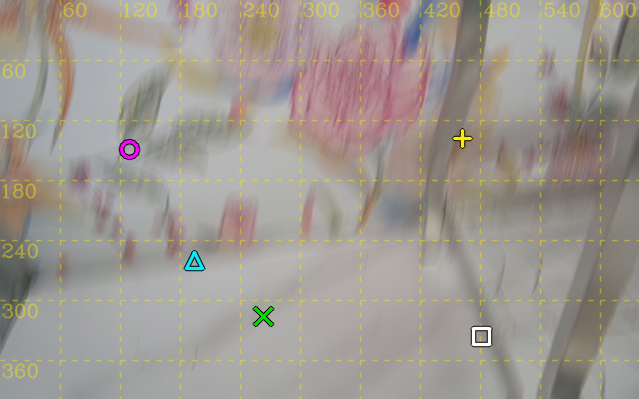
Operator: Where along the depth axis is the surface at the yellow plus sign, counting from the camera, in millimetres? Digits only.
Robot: 577
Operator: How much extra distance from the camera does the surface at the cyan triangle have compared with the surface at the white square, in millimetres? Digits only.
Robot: 132
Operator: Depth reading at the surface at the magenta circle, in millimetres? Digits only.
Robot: 550
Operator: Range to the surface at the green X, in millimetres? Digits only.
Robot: 506
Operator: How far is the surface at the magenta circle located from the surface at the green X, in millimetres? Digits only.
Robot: 231
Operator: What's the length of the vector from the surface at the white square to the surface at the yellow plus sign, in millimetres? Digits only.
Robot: 233
